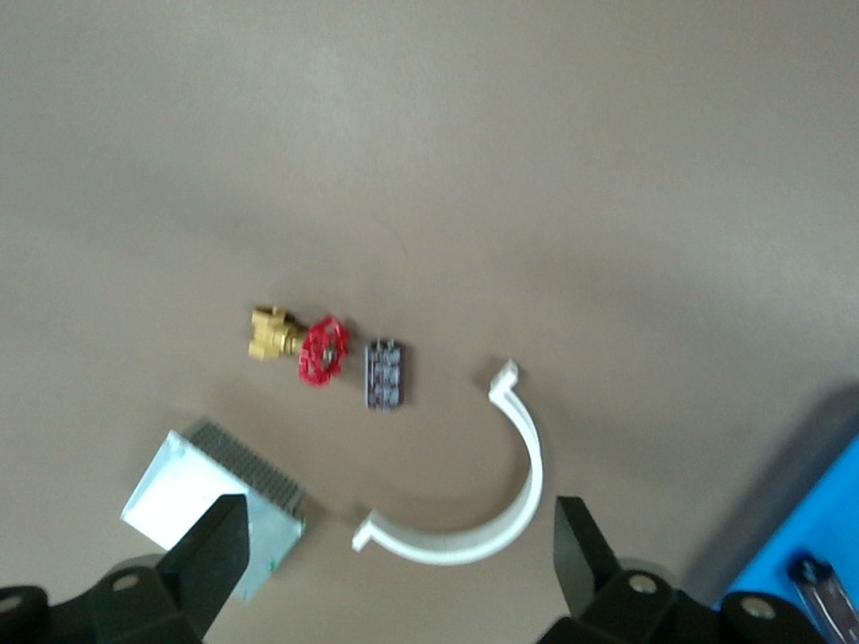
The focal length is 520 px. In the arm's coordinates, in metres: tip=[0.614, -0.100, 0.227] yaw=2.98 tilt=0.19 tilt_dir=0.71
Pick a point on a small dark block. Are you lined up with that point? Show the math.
Small dark block: at (385, 373)
Where the gripper would land: (457, 339)
Gap right in the picture ~ -0.050 m
Gap up in the picture ~ -0.019 m
Picture right, in the arm's axes = (cos(yaw), sin(yaw)) = (cos(2.98), sin(2.98)) = (-0.987, 0.161)
Picture up, in the arm's axes = (-sin(yaw), cos(yaw)) = (-0.161, -0.987)
Move = gap right * picture right + gap up * picture up = -0.050 * (-0.987, 0.161) + (-0.019) * (-0.161, -0.987) = (0.052, 0.011) m
New position = tip + move = (0.614, -0.100) + (0.052, 0.011) = (0.666, -0.089) m
Distance to move = sqrt(0.052**2 + 0.011**2) = 0.053 m
Lined up (within 0.02 m)? 0.053 >= 0.02, so no
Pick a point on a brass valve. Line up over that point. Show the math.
Brass valve: at (298, 342)
Where the gripper would land: (457, 339)
Gap right in the picture ~ -0.114 m
Gap up in the picture ~ 0.003 m
Picture right, in the arm's axes = (cos(yaw), sin(yaw)) = (cos(2.98), sin(2.98)) = (-0.987, 0.161)
Picture up, in the arm's axes = (-sin(yaw), cos(yaw)) = (-0.161, -0.987)
Move = gap right * picture right + gap up * picture up = -0.114 * (-0.987, 0.161) + 0.003 * (-0.161, -0.987) = (0.112, -0.021) m
New position = tip + move = (0.614, -0.100) + (0.112, -0.021) = (0.726, -0.121) m
Distance to move = sqrt(0.112**2 + (-0.021)**2) = 0.114 m
Already lined up (within 0.02 m)? 0.114 >= 0.02, so no
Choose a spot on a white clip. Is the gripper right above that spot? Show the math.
White clip: at (517, 515)
Where the gripper would land: (457, 339)
Gap right in the picture ~ 0.046 m
Gap up in the picture ~ -0.135 m
Picture right, in the arm's axes = (cos(yaw), sin(yaw)) = (cos(2.98), sin(2.98)) = (-0.987, 0.161)
Picture up, in the arm's axes = (-sin(yaw), cos(yaw)) = (-0.161, -0.987)
Move = gap right * picture right + gap up * picture up = 0.046 * (-0.987, 0.161) + (-0.135) * (-0.161, -0.987) = (-0.024, 0.141) m
New position = tip + move = (0.614, -0.100) + (-0.024, 0.141) = (0.590, 0.041) m
Distance to move = sqrt((-0.024)**2 + 0.141**2) = 0.143 m
Lined up (within 0.02 m)? 0.143 >= 0.02, so no
